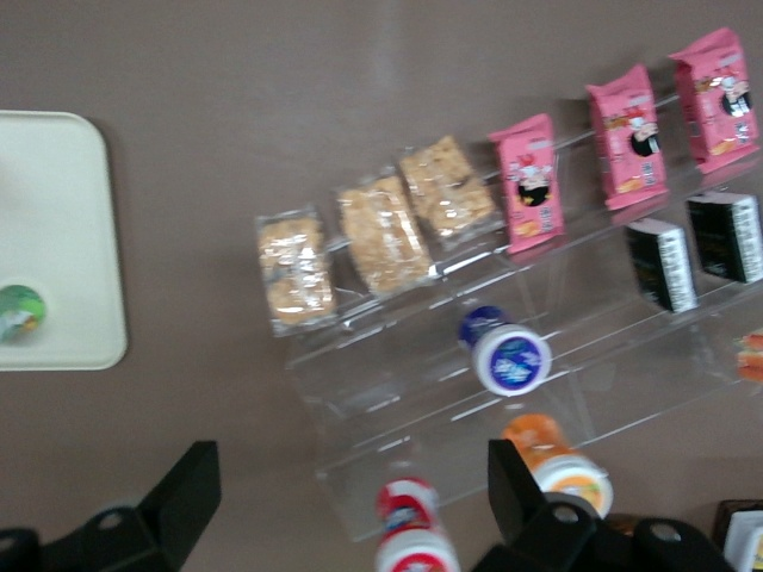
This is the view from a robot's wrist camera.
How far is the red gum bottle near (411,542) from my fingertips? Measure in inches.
8.3 in

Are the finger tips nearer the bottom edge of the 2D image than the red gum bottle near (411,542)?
no

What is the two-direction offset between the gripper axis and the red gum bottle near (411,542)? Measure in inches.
right by 1.0 in; down by 5.8 in

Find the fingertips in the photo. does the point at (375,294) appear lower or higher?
higher

